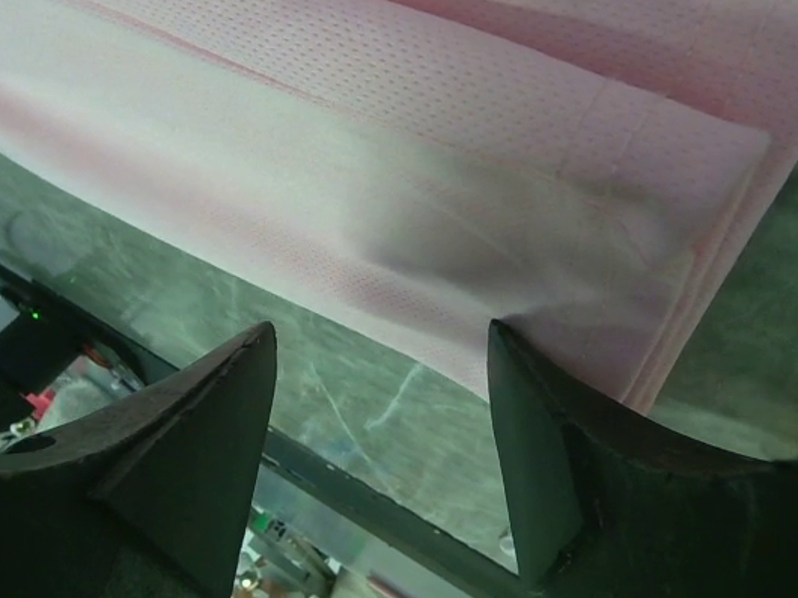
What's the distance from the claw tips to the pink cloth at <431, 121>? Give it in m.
0.064 metres.

